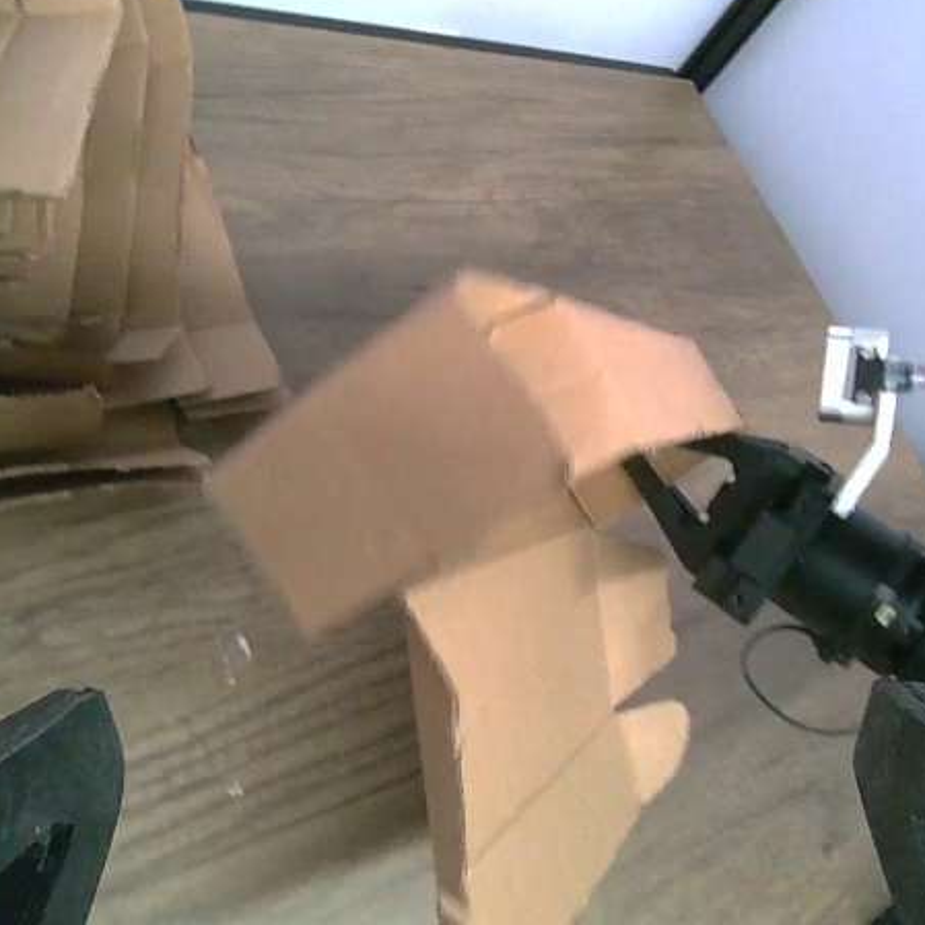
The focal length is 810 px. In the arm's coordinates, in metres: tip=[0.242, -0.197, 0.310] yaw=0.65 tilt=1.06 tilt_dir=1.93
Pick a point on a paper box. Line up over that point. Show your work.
Paper box: pixel (446, 476)
Going straight down, the gripper lands at: (154, 877)
Error right in the picture: about 0.019 m
Error up in the picture: about 0.068 m
Picture right, in the arm's axes = (cos(yaw), sin(yaw)) = (cos(0.65), sin(0.65)) = (0.796, 0.605)
Picture up, in the arm's axes = (-sin(yaw), cos(yaw)) = (-0.605, 0.796)
Move = error right * picture right + error up * picture up = 0.019 * (0.796, 0.605) + 0.068 * (-0.605, 0.796) = (-0.026, 0.066) m
New position = tip + move = (0.242, -0.197) + (-0.026, 0.066) = (0.216, -0.131) m
Length of the move = sqrt((-0.026)^2 + 0.066^2) = 0.071 m
Lined up already (within 0.02 m)? 0.071 >= 0.02, so no
